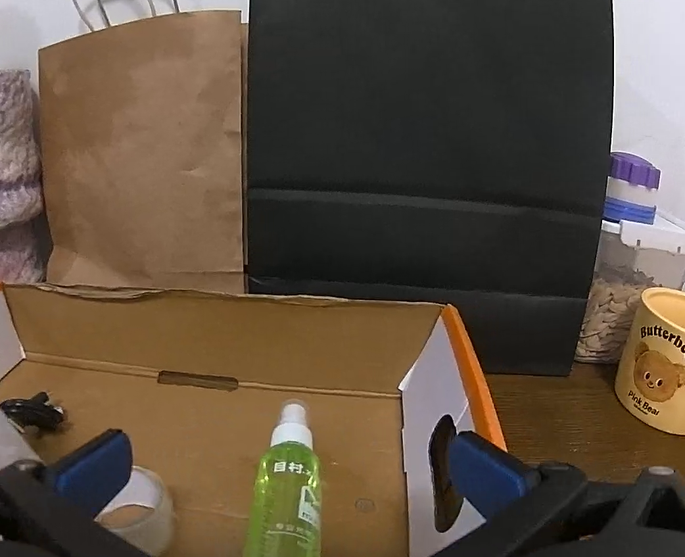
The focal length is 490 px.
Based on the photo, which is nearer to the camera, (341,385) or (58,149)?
(341,385)

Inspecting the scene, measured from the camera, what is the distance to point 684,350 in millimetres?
266

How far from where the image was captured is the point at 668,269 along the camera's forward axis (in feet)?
1.09

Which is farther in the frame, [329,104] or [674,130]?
[674,130]

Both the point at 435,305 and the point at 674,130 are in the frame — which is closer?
the point at 435,305

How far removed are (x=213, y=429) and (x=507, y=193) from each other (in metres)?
0.25

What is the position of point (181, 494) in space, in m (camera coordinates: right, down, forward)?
(-0.083, 0.112, 0.227)

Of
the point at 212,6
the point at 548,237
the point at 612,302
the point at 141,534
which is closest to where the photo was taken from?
the point at 141,534

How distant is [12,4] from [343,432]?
528mm

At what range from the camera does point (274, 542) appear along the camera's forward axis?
17.2 cm

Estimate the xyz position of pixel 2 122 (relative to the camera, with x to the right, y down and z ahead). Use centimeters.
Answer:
(-29.0, -14.4, 33.5)

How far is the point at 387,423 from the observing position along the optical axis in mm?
293

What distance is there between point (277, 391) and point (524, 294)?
7.44 inches

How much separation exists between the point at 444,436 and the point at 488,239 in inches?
6.15

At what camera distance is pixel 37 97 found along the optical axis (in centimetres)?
39.2

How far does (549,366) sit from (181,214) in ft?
1.03

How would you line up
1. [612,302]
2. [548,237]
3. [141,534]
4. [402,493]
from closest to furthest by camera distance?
[141,534] → [402,493] → [548,237] → [612,302]

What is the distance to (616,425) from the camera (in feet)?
0.96

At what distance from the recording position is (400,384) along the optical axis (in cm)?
31.6

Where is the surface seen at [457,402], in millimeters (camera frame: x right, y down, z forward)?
(56, 58, 225)

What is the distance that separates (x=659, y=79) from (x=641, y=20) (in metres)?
0.06

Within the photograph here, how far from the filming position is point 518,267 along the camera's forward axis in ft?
1.09

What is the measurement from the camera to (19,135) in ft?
1.17
